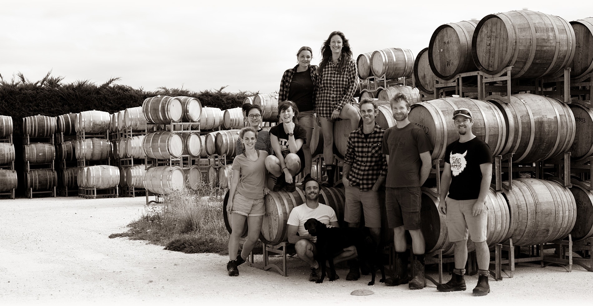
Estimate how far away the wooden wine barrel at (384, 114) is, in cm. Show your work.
Edge pixels: (379, 104), (387, 128)
Physical size ≈ 29.4 cm
Size in the image = √((387 - 379)² + (128 - 104)²) = 25 px
Focal length ≈ 550 px
Distance = focal length · physical size / size in the image = 550 · 29.4 / 25 = 646.8 cm
